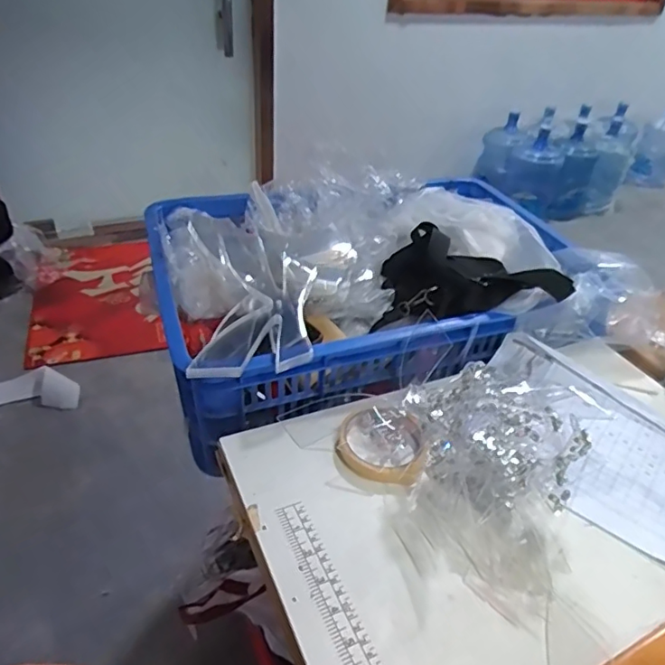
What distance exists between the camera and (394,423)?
0.561m

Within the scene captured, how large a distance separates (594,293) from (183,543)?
102.3 centimetres

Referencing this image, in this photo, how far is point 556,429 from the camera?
47.5 centimetres

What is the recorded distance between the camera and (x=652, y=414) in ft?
2.050

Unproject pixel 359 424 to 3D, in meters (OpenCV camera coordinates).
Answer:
(0.028, 0.096, 0.569)

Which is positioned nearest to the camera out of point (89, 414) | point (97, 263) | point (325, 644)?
point (325, 644)

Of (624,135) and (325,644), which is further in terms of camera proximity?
(624,135)

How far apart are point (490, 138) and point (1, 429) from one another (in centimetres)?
214.5

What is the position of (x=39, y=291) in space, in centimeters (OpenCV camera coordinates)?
(-101.2, -14.2, 187.8)

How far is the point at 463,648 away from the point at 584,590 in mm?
116

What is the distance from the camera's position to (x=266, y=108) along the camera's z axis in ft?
6.660

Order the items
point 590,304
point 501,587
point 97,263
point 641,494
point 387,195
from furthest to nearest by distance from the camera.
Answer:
point 97,263 → point 387,195 → point 590,304 → point 641,494 → point 501,587

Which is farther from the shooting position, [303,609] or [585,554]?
[585,554]

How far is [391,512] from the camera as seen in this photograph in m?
0.497

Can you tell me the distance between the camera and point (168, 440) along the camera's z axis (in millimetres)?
1501

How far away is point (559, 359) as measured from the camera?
65.8 centimetres

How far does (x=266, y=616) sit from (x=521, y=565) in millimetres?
456

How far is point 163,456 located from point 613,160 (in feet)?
7.523

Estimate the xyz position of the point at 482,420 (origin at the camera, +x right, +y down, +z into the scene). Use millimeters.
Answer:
(137, 80, 496)

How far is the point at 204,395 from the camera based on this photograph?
56.9 cm

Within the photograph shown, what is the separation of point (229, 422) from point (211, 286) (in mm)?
169

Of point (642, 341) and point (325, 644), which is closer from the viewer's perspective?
point (325, 644)

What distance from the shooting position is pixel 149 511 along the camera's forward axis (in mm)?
1332
